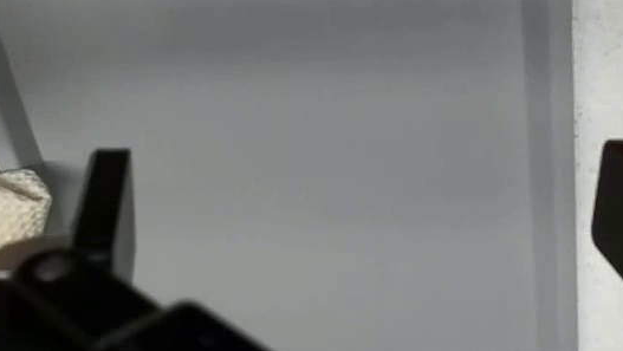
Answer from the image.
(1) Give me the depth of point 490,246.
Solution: 543 mm
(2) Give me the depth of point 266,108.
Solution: 464 mm
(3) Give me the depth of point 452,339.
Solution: 580 mm
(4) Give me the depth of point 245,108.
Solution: 461 mm
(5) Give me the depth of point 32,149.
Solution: 447 mm
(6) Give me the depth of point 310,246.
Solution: 520 mm
